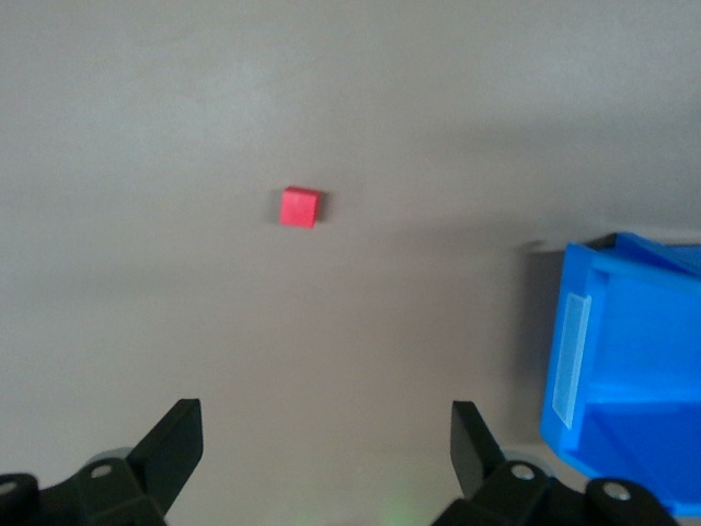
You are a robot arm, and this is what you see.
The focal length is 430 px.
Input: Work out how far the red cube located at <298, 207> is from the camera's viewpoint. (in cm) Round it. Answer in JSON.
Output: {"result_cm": 42}
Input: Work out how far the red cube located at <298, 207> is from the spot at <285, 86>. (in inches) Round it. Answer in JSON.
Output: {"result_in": 5}
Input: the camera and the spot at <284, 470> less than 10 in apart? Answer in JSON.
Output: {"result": false}
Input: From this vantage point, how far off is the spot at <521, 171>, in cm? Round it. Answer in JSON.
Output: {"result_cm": 42}
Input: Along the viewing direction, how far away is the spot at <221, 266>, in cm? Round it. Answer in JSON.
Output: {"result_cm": 47}
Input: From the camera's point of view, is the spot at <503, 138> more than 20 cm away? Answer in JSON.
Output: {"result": true}
